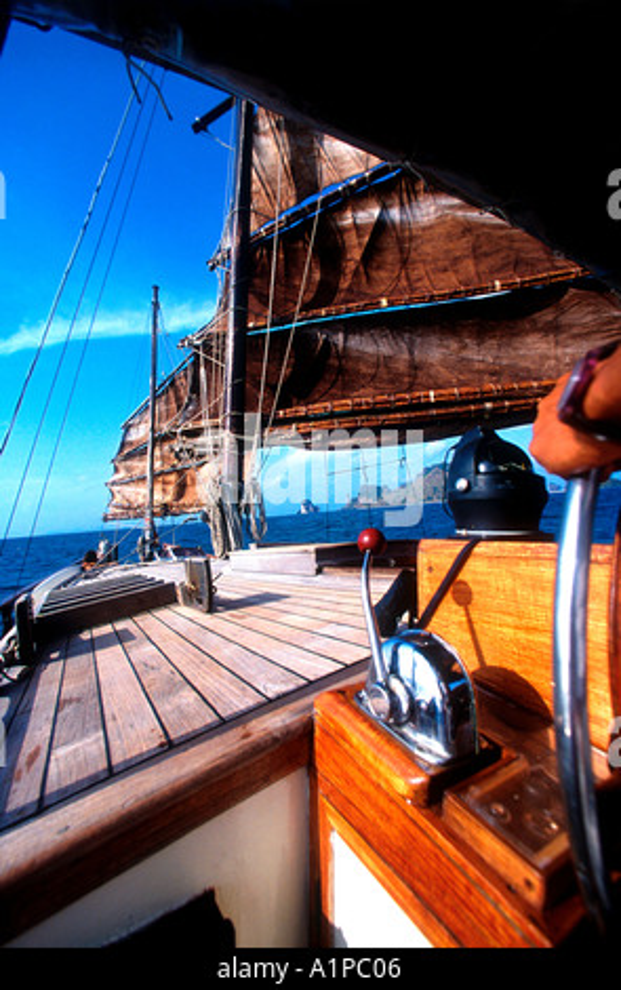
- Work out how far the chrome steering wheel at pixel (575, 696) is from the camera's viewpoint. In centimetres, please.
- Around 39.8 cm
